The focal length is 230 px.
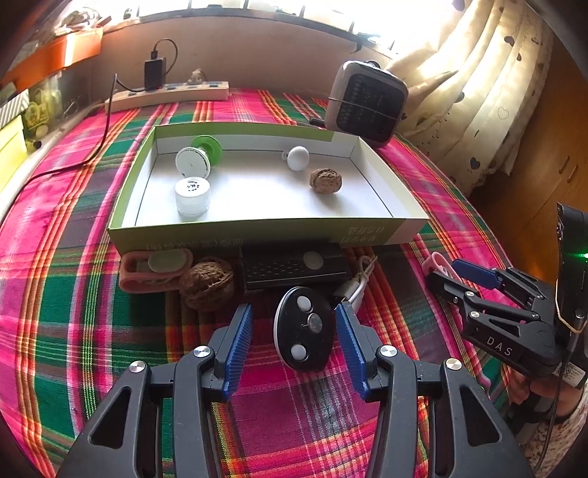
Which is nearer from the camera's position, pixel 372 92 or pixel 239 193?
pixel 239 193

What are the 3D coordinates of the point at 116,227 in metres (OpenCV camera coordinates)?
(-0.102, -0.013, 0.101)

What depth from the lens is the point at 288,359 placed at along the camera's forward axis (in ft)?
0.319

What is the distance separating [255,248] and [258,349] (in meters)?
0.057

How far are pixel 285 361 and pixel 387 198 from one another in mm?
192

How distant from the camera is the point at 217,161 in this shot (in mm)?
188

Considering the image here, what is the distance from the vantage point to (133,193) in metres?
0.130

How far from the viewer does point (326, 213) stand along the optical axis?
0.192 meters

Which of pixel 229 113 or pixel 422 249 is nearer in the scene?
pixel 422 249

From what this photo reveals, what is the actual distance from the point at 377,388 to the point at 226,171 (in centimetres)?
20.2

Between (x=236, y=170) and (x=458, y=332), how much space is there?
0.251 meters

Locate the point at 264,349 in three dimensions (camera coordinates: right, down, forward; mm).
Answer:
(-16, 54, 115)

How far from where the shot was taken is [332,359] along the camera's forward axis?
4.71 inches

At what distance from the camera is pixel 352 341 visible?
85 mm

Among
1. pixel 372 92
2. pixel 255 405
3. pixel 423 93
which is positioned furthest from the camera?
pixel 423 93

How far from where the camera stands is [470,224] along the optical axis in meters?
0.282

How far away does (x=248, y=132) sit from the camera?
0.210 m

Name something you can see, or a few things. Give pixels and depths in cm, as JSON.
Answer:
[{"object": "brown wrinkled walnut", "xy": [208, 284], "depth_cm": 10.4}, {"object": "pale disc", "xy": [156, 269], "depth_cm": 10.3}, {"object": "white ball", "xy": [298, 158], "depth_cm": 20.8}, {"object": "small white round jar", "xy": [192, 196], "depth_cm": 14.2}, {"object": "black perforated rectangular box", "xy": [294, 266], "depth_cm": 12.7}, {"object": "metal disc", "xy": [315, 323], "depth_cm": 11.3}]
